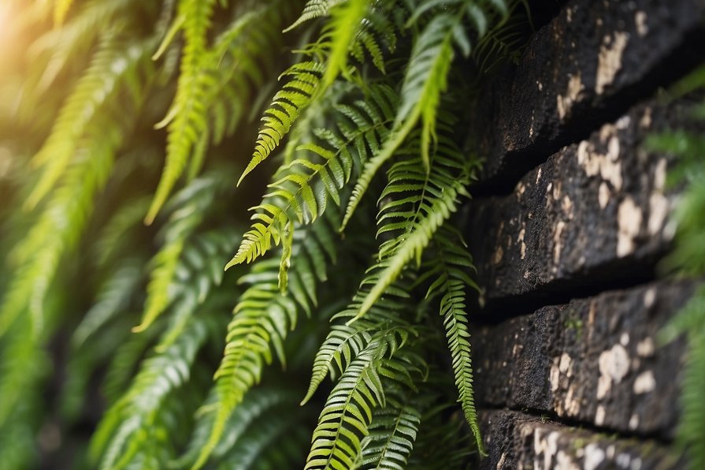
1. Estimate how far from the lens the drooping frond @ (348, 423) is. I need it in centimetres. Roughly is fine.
48 cm
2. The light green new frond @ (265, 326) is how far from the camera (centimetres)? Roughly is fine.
50 cm
